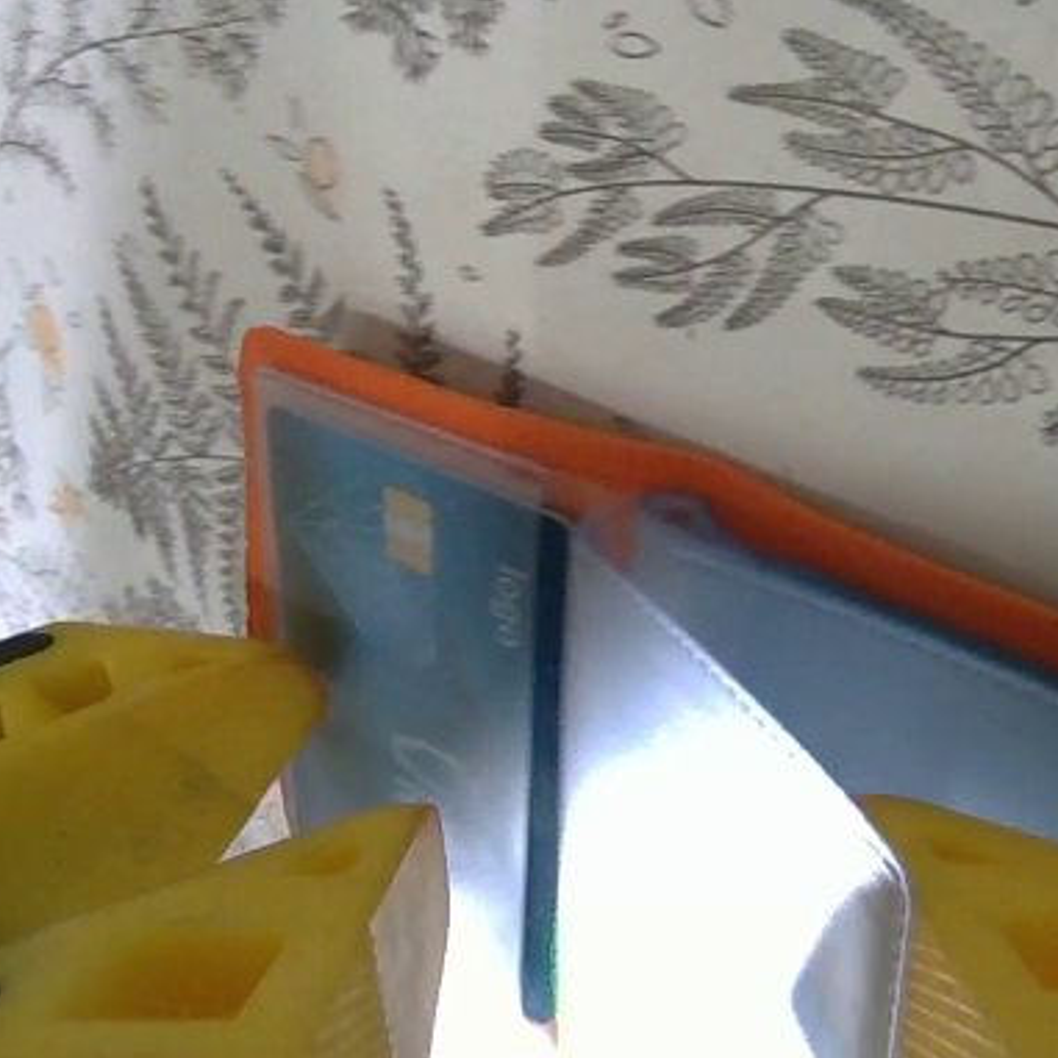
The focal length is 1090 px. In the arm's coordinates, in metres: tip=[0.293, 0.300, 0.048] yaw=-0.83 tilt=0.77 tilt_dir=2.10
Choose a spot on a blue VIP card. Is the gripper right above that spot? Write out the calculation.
Blue VIP card: pixel (420, 551)
Where the gripper would land: (764, 764)
Error right in the picture ≈ -0.054 m
Error up in the picture ≈ 0.007 m
Picture right, in the arm's axes = (cos(yaw), sin(yaw)) = (cos(-0.83), sin(-0.83)) = (0.675, -0.738)
Picture up, in the arm's axes = (-sin(yaw), cos(yaw)) = (0.738, 0.675)
Move = error right · picture right + error up · picture up = -0.054 · (0.675, -0.738) + 0.007 · (0.738, 0.675) = (-0.031, 0.045) m
Target = tip + move = (0.293, 0.300) + (-0.031, 0.045) = (0.262, 0.345) m
Length of the move = √((-0.031)² + 0.045²) = 0.055 m
Lined up (within 0.02 m)? 0.055 ≥ 0.02, so no
